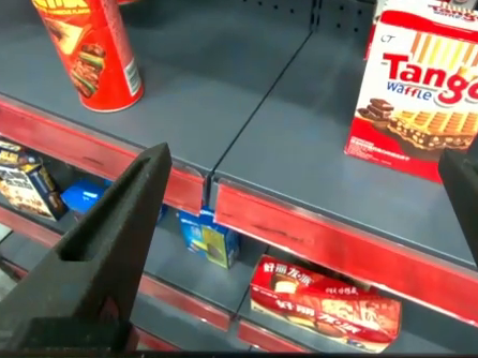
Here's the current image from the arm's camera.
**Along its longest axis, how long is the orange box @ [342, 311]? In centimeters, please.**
Around 24.0 centimetres

